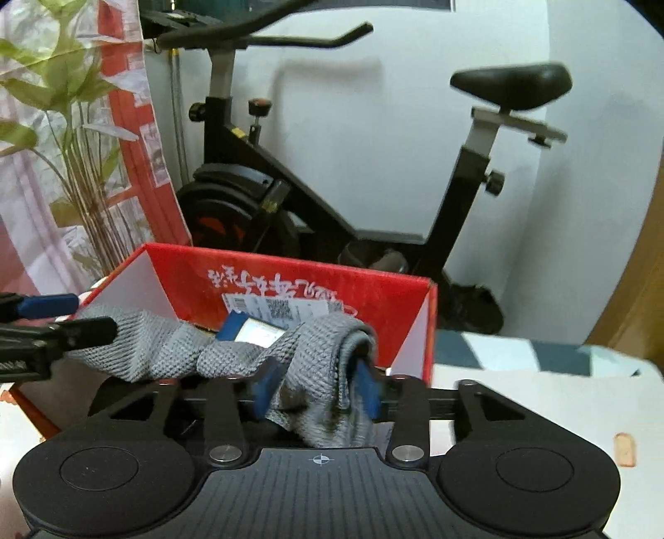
Question: Which is nearer to us in this shot, point column 370, row 384 or the paper label near column 286, row 309?
Answer: In this photo, of point column 370, row 384 and the paper label near column 286, row 309, the one closer to the camera is point column 370, row 384.

Question: Is the gap between the camera and point column 392, row 383 smaller than 200 millimeters?
Answer: Yes

Question: When you look at this picture and think about how far things are from the camera, which would you say is nearer, point column 511, row 166 or point column 488, row 57?
Answer: In the comparison between point column 511, row 166 and point column 488, row 57, the closer to the camera is point column 488, row 57.

